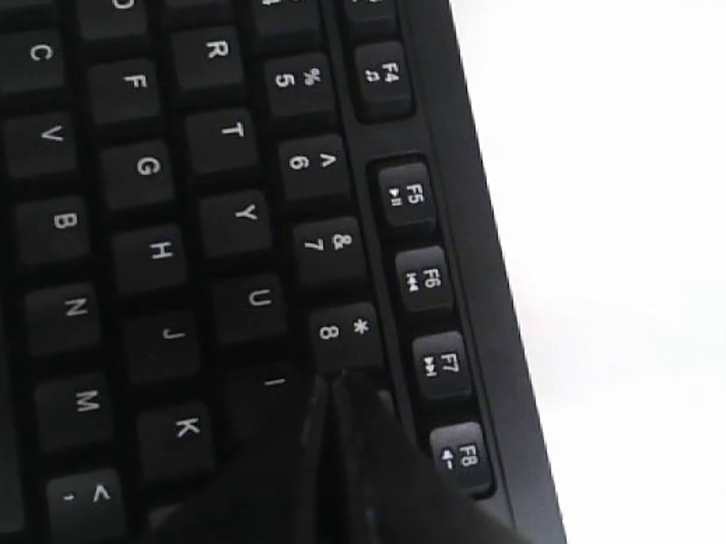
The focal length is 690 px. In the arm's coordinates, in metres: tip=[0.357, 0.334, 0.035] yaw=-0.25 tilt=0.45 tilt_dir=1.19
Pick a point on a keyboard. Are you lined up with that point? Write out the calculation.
Keyboard: at (137, 168)
Going straight down, the gripper lands at: (316, 436)
Offset right in the picture: about -0.040 m
Offset up in the picture: about 0.057 m
Picture right, in the arm's axes = (cos(yaw), sin(yaw)) = (cos(-0.25), sin(-0.25)) = (0.969, -0.247)
Picture up, in the arm's axes = (-sin(yaw), cos(yaw)) = (0.247, 0.969)
Move = offset right * picture right + offset up * picture up = -0.040 * (0.969, -0.247) + 0.057 * (0.247, 0.969) = (-0.025, 0.065) m
Target = tip + move = (0.357, 0.334) + (-0.025, 0.065) = (0.332, 0.399) m
Distance to move = sqrt((-0.025)^2 + 0.065^2) = 0.070 m
Lined up (within 0.02 m)? 0.070 >= 0.02, so no
